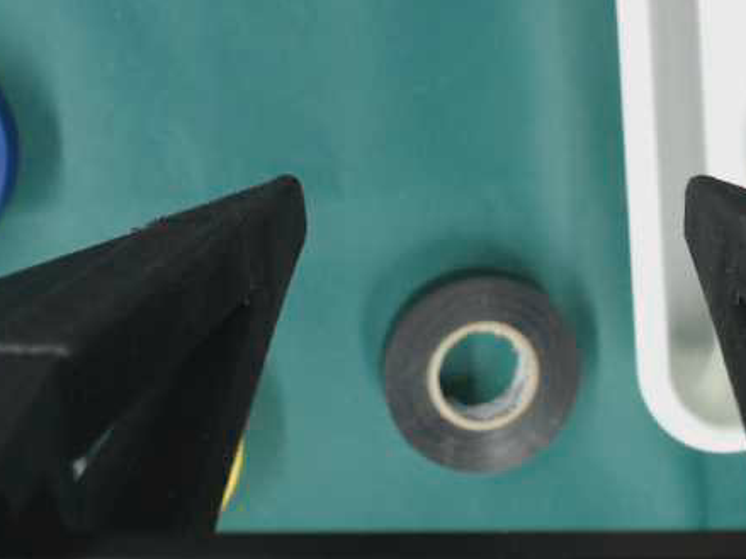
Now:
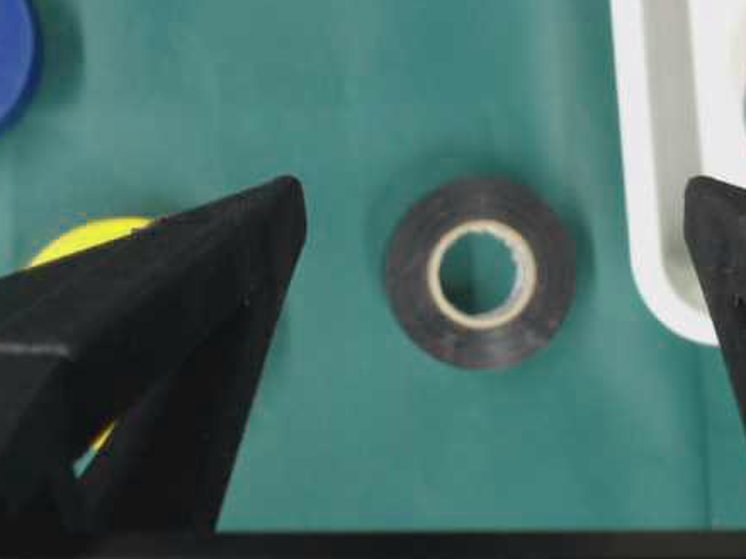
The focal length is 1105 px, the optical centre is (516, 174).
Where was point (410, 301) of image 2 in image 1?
[409, 406]
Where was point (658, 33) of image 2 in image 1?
[670, 120]
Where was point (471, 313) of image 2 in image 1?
[472, 415]
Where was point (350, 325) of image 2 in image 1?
[347, 424]
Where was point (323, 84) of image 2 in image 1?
[316, 176]
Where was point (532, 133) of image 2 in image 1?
[536, 221]
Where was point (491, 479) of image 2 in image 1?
out of view
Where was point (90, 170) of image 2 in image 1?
hidden
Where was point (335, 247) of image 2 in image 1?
[331, 345]
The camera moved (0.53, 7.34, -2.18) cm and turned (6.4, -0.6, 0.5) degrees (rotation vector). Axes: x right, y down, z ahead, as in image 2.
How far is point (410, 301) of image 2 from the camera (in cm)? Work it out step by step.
In image 1: (409, 406)
Lens distortion: small
Corrected for the turn = (409, 406) rotated by (-6.4, 0.6, -0.5) degrees = (420, 539)
Disparity in y = 539 − 301 = 238 px
Pixels from centre = 539 − 174 = 365 px
Depth = (focal length × move down − pixels from centre × move ahead) ÷ disparity = (1105 × 7.34 − 365 × (-2.18)) ÷ 238 = (8110.7 − (-795.7)) ÷ 238 = 8906.4 ÷ 238 = 37.4 cm
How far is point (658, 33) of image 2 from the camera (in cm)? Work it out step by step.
In image 1: (670, 120)
Lens distortion: small
Corrected for the turn = (670, 120) rotated by (-6.4, 0.6, -0.5) degrees = (682, 242)
Disparity in y = 242 − 33 = 209 px
Pixels from centre = 242 − 174 = 68 px
Depth = (focal length × move down − pixels from centre × move ahead) ÷ disparity = (1105 × 7.34 − 68 × (-2.18)) ÷ 209 = (8110.7 − (-148.24)) ÷ 209 = 8258.94 ÷ 209 = 39.5 cm
